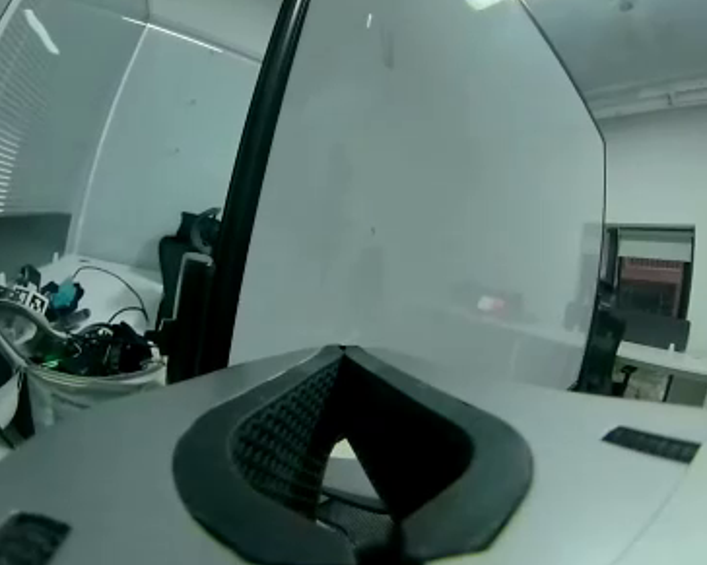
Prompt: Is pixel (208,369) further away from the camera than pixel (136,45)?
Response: No

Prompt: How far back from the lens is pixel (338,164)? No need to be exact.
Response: 0.22 m

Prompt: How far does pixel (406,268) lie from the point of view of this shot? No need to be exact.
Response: 0.29 m

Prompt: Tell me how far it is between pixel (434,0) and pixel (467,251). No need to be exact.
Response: 0.31 m

